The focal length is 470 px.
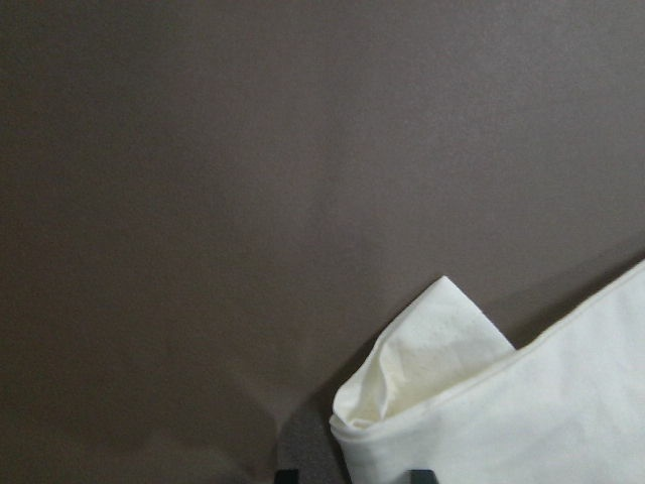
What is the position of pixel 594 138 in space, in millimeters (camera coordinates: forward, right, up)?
(197, 114, 45)

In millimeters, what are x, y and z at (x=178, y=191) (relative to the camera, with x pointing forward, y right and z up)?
(156, -48, 18)

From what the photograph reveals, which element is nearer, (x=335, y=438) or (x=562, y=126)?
(x=335, y=438)

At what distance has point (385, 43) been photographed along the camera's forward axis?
173mm

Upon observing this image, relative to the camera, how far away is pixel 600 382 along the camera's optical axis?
0.638 feet

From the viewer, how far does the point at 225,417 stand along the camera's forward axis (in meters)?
0.158

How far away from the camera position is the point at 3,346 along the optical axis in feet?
0.467

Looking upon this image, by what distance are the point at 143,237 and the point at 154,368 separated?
43 millimetres

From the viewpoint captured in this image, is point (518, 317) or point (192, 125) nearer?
point (192, 125)

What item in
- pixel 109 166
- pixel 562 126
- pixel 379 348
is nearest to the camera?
pixel 109 166

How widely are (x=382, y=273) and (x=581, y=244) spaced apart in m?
0.089

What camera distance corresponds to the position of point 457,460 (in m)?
0.171

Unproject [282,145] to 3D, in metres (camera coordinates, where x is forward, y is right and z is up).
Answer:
(0.164, -0.014, 0.035)

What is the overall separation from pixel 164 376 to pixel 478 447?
11.6 centimetres

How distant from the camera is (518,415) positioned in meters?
0.179

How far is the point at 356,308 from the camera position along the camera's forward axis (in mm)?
170

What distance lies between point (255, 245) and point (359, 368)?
0.192 feet

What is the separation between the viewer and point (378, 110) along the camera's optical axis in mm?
173

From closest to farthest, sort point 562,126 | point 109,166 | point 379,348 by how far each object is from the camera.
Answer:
1. point 109,166
2. point 379,348
3. point 562,126

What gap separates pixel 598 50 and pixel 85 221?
21.1 centimetres

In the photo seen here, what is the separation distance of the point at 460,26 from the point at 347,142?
0.065m

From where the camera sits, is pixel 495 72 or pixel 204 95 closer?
pixel 204 95

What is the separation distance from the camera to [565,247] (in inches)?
7.61
